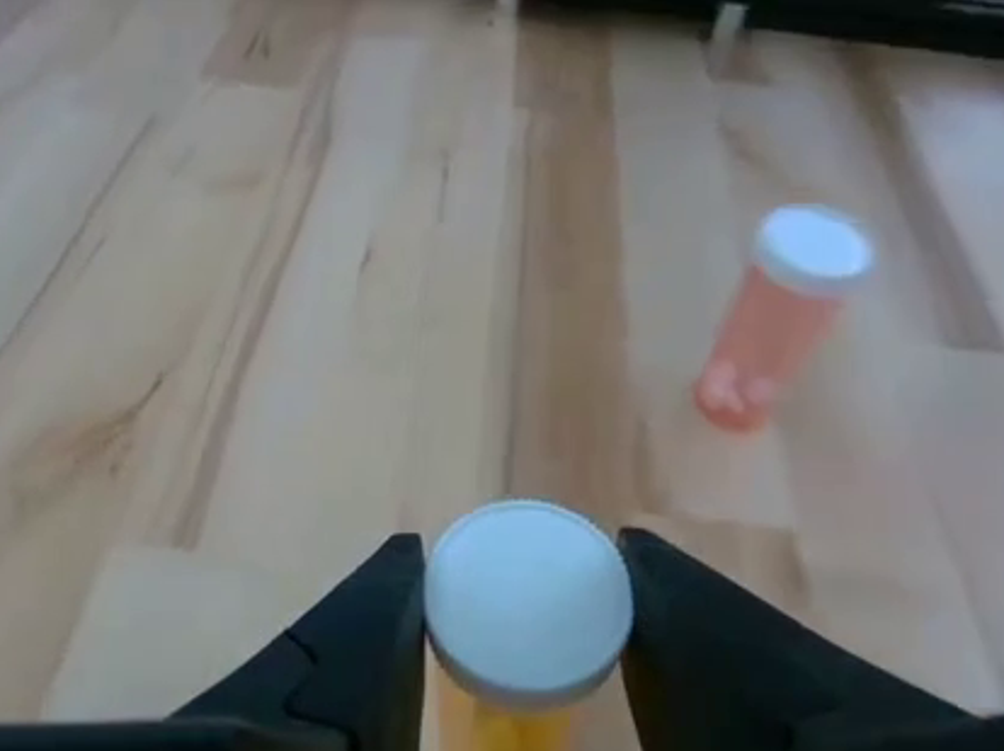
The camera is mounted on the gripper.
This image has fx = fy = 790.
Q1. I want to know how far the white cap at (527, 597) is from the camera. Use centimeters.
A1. 9.5

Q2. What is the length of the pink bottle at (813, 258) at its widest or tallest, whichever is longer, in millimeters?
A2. 64

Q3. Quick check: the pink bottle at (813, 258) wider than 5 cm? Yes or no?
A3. no

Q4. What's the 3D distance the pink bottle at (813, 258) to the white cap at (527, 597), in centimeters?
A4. 13.3

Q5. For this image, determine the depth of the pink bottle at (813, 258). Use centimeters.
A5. 18.4

